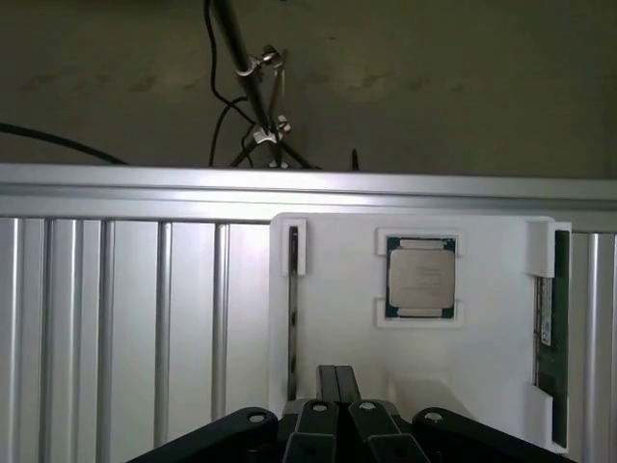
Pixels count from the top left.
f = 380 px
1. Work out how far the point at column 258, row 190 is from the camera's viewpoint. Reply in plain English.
Looking through the camera, the point at column 258, row 190 is about 264 millimeters away.
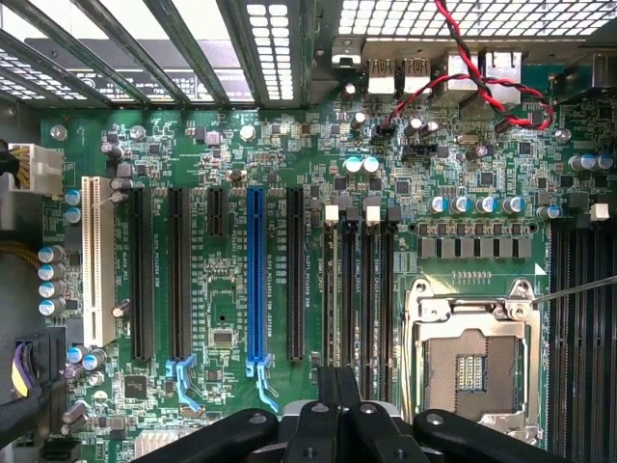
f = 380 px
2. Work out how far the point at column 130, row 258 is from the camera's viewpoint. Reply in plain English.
Looking through the camera, the point at column 130, row 258 is about 199 millimeters away.
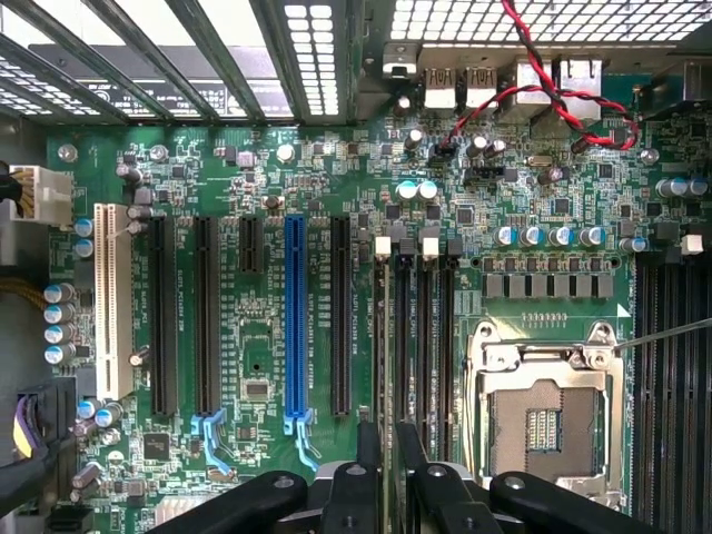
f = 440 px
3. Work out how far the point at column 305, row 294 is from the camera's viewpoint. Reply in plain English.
Looking through the camera, the point at column 305, row 294 is about 202 millimeters away.
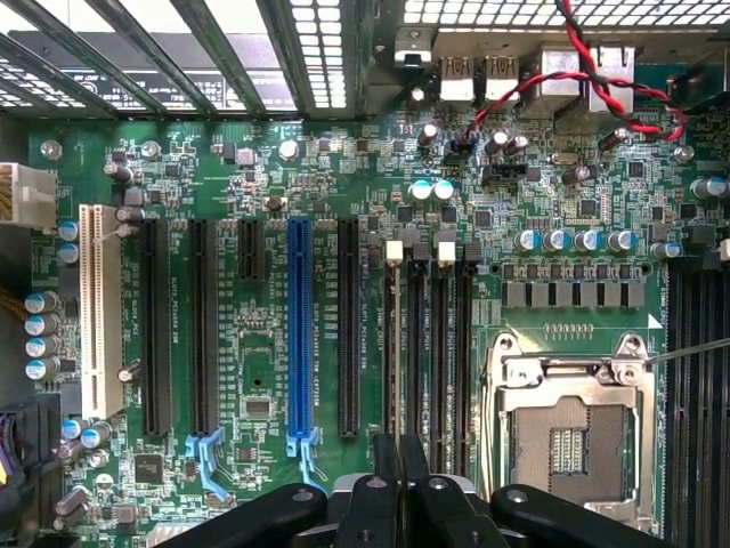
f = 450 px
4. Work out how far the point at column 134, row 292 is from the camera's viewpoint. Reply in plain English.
Looking through the camera, the point at column 134, row 292 is about 191 millimeters away.
